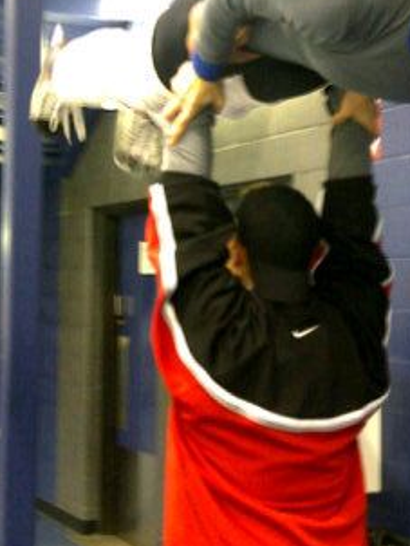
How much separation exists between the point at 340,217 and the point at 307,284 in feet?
0.50

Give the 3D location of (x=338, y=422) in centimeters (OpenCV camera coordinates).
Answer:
(22, 24, 188)

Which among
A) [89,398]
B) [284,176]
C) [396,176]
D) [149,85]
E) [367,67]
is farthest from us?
[89,398]

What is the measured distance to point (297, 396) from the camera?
1.86m

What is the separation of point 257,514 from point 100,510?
485cm

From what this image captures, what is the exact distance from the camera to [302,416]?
1852 mm

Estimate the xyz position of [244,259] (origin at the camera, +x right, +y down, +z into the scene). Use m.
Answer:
(0.07, -0.02, 2.01)

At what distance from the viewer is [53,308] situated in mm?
7129

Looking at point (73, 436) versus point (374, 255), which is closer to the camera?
point (374, 255)

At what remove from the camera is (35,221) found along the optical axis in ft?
12.4

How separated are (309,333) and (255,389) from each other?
149 mm

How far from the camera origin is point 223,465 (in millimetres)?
1872

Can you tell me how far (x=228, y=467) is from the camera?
187cm

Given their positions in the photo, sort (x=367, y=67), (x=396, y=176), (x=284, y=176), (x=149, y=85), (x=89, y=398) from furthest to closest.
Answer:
(x=89, y=398) → (x=284, y=176) → (x=396, y=176) → (x=149, y=85) → (x=367, y=67)

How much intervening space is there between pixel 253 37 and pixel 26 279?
80.3 inches

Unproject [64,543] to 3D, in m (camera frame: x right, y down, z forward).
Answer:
(-0.77, 1.48, 6.39)

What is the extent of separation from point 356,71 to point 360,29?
0.11 meters

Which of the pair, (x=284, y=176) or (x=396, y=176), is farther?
(x=284, y=176)

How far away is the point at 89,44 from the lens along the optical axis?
9.64 ft

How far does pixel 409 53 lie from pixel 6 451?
245cm

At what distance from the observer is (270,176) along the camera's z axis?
4.67m

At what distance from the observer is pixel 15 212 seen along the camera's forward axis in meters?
3.77

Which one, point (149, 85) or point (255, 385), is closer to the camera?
point (255, 385)
